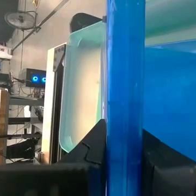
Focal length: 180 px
How much distance lies between the surface at (158, 147) and the bright blue jewel case at pixel (195, 98), point to point in inches? About 4.7 inches.
Can you tell how far the bright blue jewel case at pixel (195, 98) is from the camera in inches? About 6.4 inches.
how far away is the surface at (169, 51) from the camera in this shot
Measure in inches. About 7.3 inches.
The surface at (68, 121) is how far from the surface at (51, 24) in inches? About 119.2 inches.
How far away from the viewer does the surface at (68, 121) sit in inches? About 12.1 inches.
How far off is the surface at (131, 187) from whoever took this picture in inches? About 2.7 inches.
How far away does the surface at (51, 24) sit from the point where this was shot in inches? About 116.3 inches.
Tell me whether the surface at (158, 147) is closer to the camera than the surface at (25, 137). Reply YES or NO. YES.
